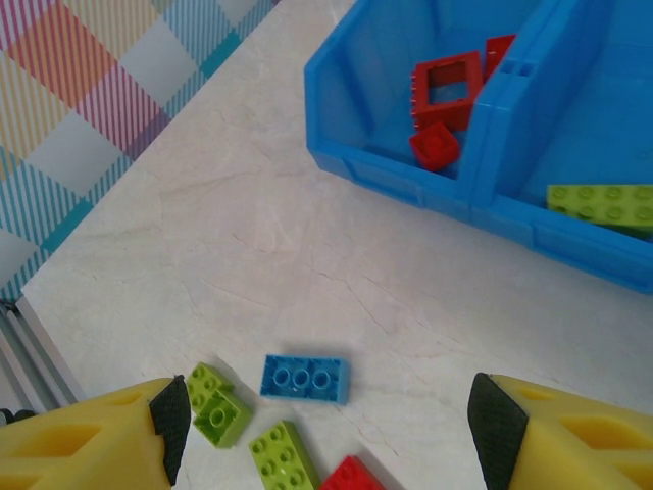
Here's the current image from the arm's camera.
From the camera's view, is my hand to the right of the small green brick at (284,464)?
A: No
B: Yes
B
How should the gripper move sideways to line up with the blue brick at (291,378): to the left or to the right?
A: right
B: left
B
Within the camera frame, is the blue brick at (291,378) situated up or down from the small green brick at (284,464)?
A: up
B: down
A
